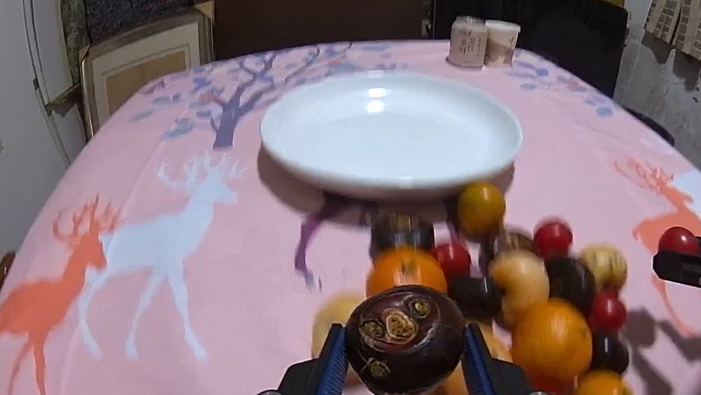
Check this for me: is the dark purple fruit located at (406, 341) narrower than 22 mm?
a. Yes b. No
b
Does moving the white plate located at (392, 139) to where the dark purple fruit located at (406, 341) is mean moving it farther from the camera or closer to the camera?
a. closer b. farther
a
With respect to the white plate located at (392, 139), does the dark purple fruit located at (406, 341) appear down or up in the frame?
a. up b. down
b
